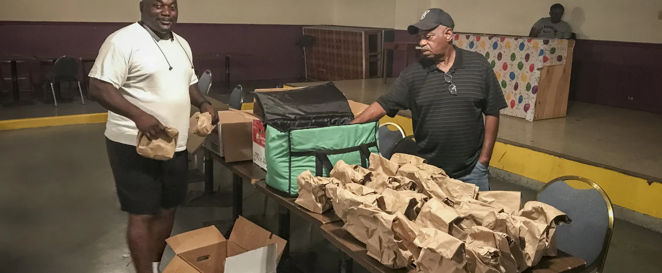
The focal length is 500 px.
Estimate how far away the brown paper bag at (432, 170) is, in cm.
198.3
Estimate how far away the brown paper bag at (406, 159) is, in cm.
210.7
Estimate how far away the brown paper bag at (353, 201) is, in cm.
172.0
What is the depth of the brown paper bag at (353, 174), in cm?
196.9
